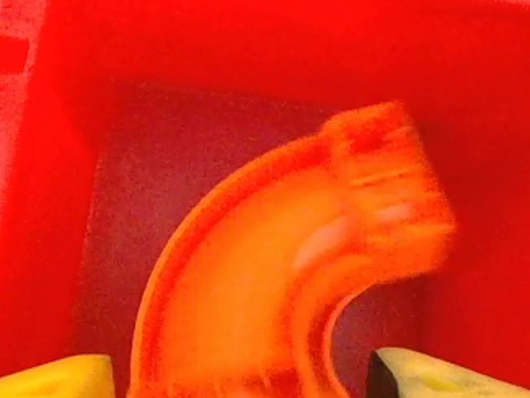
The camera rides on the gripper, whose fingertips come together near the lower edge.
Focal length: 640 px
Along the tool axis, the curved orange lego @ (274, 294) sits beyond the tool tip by 38 mm.
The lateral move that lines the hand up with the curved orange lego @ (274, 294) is 9 mm right.
